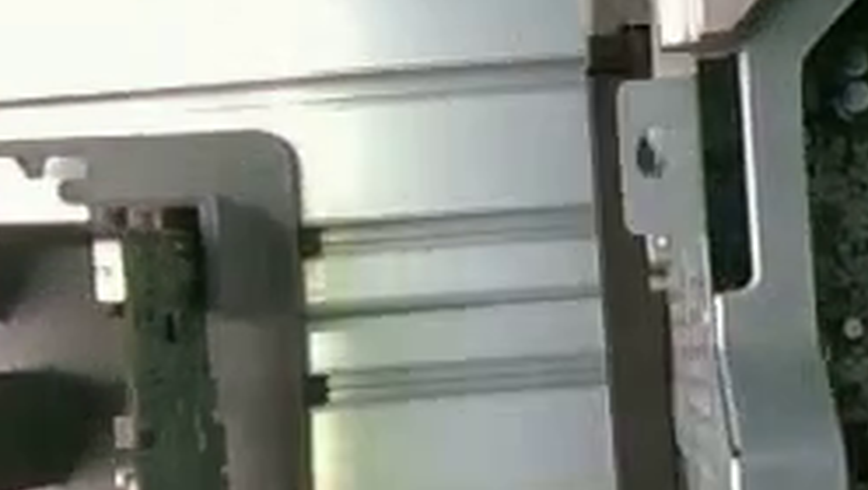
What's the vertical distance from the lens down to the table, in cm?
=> approximately 36.9 centimeters
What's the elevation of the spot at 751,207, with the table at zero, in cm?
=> approximately 15.1 centimeters
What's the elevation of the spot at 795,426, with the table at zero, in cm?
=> approximately 16.4 centimeters
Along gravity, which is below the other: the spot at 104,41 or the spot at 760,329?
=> the spot at 104,41
